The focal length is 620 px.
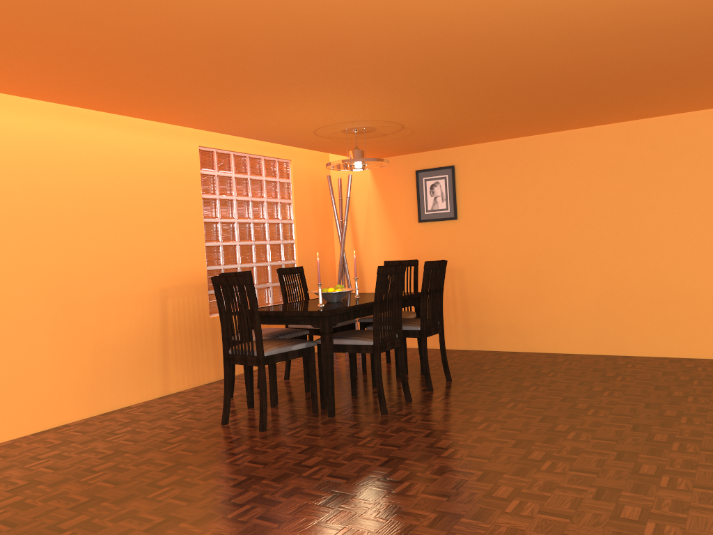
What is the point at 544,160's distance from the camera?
189 inches

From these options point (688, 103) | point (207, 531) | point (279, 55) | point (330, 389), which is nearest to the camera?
point (207, 531)

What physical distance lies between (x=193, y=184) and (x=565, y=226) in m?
2.81

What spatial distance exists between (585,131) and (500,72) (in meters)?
1.93

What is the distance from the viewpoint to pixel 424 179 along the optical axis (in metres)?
5.35

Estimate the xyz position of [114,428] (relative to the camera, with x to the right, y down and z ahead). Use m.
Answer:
(-1.32, 0.88, 3.38)

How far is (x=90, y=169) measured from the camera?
3713mm

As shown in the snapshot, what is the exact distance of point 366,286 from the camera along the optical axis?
5.73m

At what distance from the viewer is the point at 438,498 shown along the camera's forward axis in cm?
218

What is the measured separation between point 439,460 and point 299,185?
3.38 meters

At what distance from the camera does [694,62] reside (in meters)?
3.03

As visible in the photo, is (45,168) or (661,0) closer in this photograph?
(661,0)

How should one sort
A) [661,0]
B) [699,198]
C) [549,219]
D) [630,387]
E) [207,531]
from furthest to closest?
[549,219], [699,198], [630,387], [661,0], [207,531]

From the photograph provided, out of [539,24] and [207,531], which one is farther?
[539,24]

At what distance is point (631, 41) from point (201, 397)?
3.15 meters

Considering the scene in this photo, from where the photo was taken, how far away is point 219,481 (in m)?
2.47

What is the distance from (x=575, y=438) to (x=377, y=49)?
189cm

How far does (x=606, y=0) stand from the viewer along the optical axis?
217cm

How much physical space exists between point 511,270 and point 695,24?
8.92ft

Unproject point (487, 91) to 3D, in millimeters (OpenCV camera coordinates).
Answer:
(712, -959, 3367)

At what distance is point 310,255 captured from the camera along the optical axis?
557cm

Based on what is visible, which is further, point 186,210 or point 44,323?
point 186,210

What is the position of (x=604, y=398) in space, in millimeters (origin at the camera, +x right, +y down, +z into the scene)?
(1362, 720, 3389)
